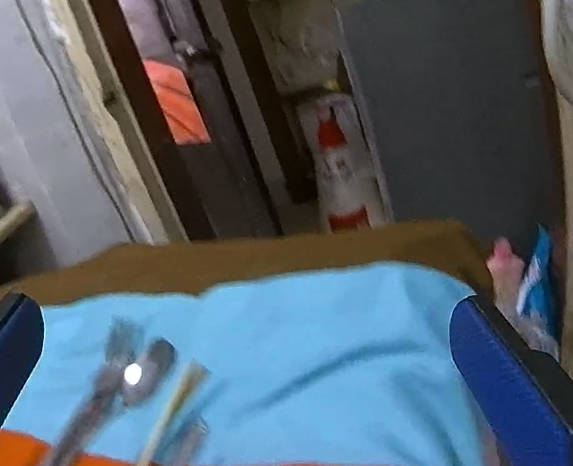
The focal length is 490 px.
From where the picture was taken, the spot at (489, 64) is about 93.0 centimetres away.
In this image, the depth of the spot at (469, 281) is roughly 33.4 centimetres.
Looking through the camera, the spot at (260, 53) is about 180.5 centimetres away.
